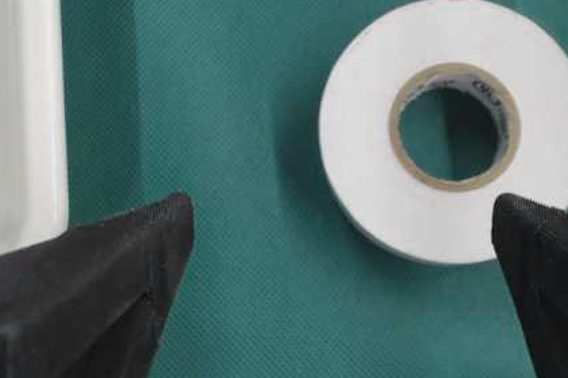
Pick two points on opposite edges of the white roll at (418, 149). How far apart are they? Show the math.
Real size ~ 7.6 cm
Opposite edges: (341, 204), (560, 50)
Size in the image = sqrt((560 - 341)**2 + (204 - 50)**2) = 268 px
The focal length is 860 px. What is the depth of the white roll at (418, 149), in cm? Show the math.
Distance from the camera = focal length * real size / size in the image = 860 * 7.6 / 268 = 24.4 cm
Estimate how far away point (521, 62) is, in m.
0.240
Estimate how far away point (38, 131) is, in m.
0.212
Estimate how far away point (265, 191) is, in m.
0.252
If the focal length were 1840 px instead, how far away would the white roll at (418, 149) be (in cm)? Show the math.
Distance from the camera = focal length * real size / size in the image = 1840 * 7.6 / 268 = 52.2 cm
